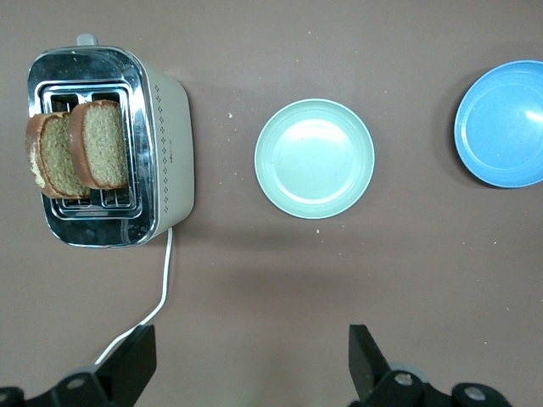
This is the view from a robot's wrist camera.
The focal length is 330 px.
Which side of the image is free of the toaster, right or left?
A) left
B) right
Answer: B) right
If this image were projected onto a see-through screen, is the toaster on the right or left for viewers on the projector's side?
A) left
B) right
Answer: A) left
